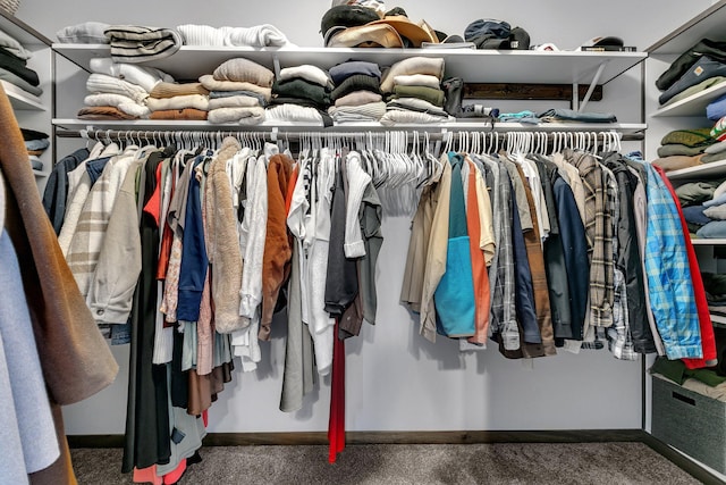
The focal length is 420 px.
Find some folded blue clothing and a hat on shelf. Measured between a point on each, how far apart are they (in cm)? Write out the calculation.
Folded blue clothing: pixel (575, 116), depth ≈ 180.8 cm
Hat on shelf: pixel (363, 36), depth ≈ 173.8 cm
Difference across the image ≈ 95.6 cm
Depth difference = 180.8 - 173.8 = 7.0 cm
Straight-line distance = √(difference across the image² + depth difference²) = √(95.6² + 7.0²) = 95.9 cm
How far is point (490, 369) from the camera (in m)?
2.132
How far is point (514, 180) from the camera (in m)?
1.600
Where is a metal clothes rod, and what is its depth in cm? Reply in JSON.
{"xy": [324, 136], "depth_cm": 180.3}
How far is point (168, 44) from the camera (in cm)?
172.6
